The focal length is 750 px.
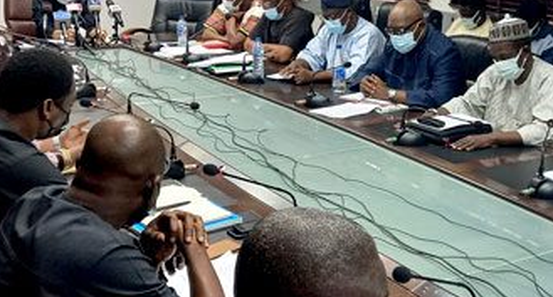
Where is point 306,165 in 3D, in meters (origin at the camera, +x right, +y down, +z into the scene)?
(0.11, 0.06, 2.66)

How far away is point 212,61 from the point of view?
14.6ft

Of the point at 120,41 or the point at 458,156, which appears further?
the point at 120,41

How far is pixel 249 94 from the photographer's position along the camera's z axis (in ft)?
12.3

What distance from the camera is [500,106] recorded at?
3.18m

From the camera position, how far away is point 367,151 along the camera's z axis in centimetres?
277

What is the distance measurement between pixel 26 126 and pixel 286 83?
2.21 metres

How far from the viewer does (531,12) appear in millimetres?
4148

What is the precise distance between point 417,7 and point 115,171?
257 centimetres

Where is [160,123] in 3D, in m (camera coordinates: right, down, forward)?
(-0.48, -0.11, 3.20)

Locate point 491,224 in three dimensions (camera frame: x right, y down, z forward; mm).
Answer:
(605, 213, 2080)

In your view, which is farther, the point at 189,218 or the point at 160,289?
the point at 189,218

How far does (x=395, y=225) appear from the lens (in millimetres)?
2127

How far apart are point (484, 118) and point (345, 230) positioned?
2.51 metres

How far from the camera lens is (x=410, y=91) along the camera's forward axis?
360cm

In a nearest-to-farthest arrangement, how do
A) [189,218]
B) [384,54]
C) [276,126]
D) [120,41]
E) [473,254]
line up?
[189,218] → [473,254] → [276,126] → [384,54] → [120,41]

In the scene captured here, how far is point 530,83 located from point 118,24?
3.07 m

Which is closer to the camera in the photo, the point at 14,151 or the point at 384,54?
the point at 14,151

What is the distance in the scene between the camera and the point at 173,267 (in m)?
1.64

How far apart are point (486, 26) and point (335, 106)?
201 centimetres

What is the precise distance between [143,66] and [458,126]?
230 cm

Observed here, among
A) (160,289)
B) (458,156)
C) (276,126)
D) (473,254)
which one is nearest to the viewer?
(160,289)

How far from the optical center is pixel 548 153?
2.66 meters
